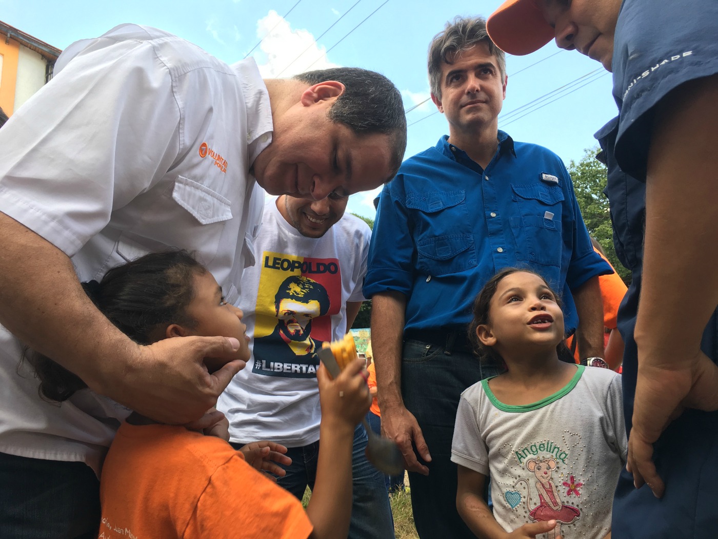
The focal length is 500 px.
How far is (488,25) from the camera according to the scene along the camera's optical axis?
1.92 meters

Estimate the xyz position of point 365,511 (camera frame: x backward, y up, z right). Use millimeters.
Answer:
(-2492, -1205, 32)

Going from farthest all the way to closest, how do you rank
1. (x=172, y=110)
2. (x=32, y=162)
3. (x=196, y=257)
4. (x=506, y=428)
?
(x=506, y=428)
(x=196, y=257)
(x=172, y=110)
(x=32, y=162)

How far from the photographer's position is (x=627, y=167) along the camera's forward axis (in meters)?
0.99

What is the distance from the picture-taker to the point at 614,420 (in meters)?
1.87

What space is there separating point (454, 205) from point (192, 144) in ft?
4.83

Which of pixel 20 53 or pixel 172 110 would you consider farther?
pixel 20 53

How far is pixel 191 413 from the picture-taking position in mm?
1218

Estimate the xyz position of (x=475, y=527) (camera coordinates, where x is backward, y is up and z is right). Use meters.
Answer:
(-1.95, -1.01, 0.45)

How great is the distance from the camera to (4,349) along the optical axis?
1.21m

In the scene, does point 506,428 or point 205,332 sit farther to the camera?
point 506,428

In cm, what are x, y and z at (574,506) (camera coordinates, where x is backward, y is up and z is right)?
(-177, -84, 76)

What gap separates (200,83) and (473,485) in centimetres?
183

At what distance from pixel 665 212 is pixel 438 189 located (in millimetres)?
1764

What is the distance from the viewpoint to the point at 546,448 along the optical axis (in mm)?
1866

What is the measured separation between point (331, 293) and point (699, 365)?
1991 millimetres

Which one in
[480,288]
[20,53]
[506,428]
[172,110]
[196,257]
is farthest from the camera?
[20,53]

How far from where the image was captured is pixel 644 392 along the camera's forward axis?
1.07 meters

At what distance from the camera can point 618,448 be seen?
1828 millimetres

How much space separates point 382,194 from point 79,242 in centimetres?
182

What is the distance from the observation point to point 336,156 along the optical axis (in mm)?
1821

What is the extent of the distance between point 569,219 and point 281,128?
1.64m

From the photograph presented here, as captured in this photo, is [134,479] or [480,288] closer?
[134,479]
